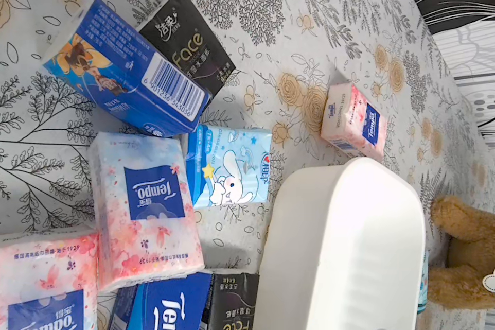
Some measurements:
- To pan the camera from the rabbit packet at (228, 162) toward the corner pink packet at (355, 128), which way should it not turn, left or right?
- Left
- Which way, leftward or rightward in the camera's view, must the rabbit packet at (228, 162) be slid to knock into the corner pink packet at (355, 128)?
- Rightward
